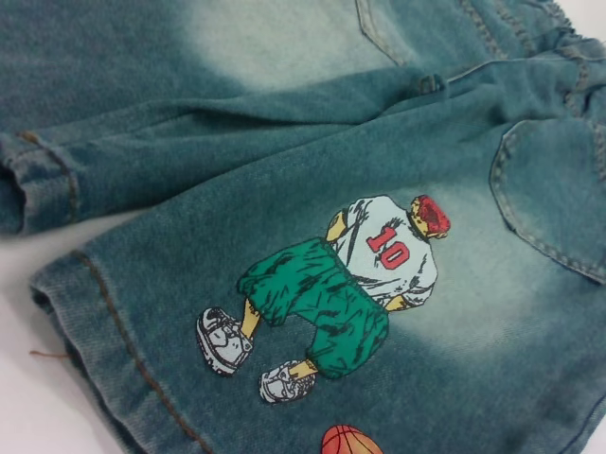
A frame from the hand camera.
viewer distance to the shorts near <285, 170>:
24 cm.
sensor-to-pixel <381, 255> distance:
27 cm.
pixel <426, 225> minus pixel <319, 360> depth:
7 cm.
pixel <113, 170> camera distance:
21 cm.
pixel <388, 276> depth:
27 cm.
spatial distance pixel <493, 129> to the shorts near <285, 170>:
18 cm.
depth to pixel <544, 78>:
41 cm.
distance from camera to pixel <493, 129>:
36 cm.
